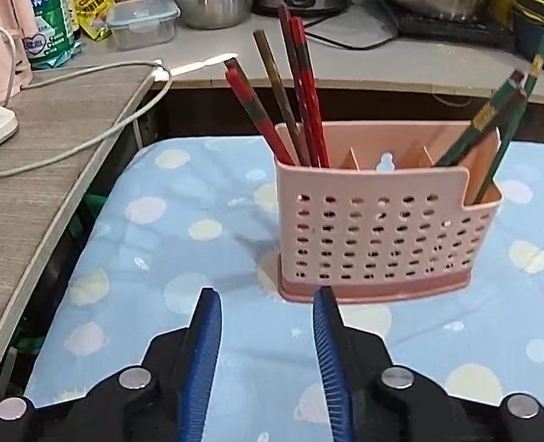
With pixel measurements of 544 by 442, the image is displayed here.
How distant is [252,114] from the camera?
0.245m

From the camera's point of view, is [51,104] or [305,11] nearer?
[51,104]

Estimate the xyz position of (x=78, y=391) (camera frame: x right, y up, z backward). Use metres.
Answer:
(-0.160, -0.146, -0.303)

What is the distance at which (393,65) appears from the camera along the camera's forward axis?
0.673 meters

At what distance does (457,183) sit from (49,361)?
36.7 cm

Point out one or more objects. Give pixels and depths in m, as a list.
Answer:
- perforated pink plastic holder (378, 234): 0.314 m
- planet-print counter (538, 292): 0.355 m

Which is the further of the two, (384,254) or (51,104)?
(51,104)

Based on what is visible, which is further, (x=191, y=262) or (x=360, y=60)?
(x=360, y=60)

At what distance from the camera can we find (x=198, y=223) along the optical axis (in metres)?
0.448

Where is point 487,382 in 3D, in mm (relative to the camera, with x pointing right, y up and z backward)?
(178, -137, -297)

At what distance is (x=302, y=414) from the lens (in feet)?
0.967

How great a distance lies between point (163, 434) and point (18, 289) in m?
0.304

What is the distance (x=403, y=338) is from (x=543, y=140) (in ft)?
2.486

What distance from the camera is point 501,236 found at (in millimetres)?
416

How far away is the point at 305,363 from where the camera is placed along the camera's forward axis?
326 millimetres

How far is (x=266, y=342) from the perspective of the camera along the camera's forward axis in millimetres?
343

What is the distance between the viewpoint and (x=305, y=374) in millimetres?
319

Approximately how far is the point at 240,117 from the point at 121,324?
1.810 ft
